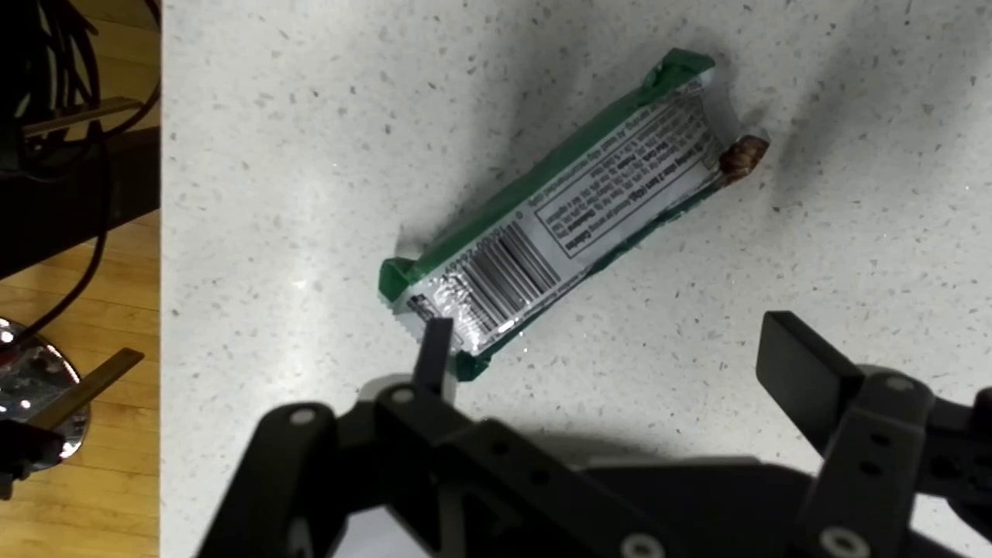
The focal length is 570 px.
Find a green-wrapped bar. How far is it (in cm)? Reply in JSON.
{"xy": [659, 152], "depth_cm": 17.1}
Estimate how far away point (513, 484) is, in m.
0.081
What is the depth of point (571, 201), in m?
0.174
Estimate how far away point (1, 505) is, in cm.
131.4
